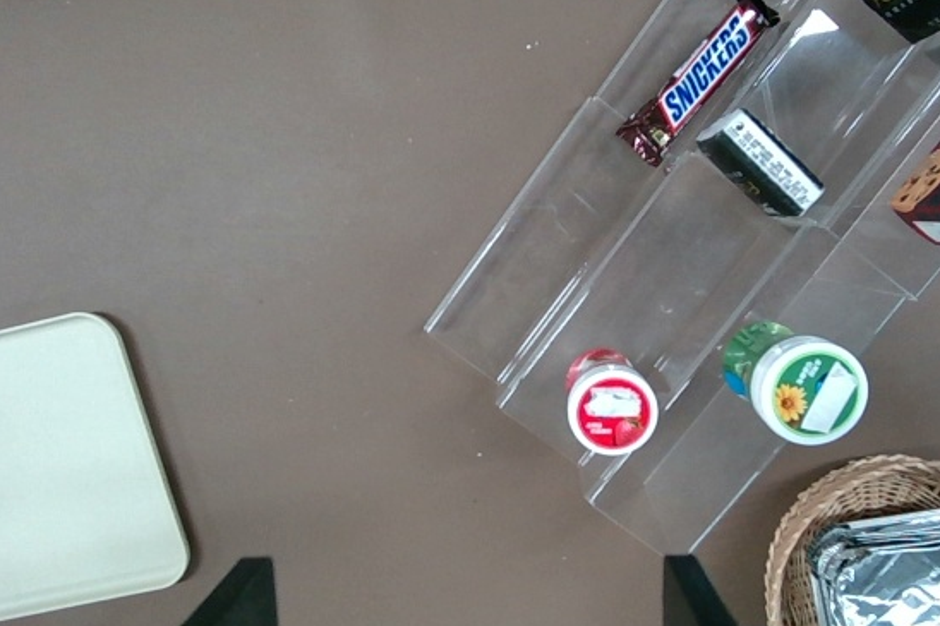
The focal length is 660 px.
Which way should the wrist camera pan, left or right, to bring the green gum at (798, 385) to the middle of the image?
right
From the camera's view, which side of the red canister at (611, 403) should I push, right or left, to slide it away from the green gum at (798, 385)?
right
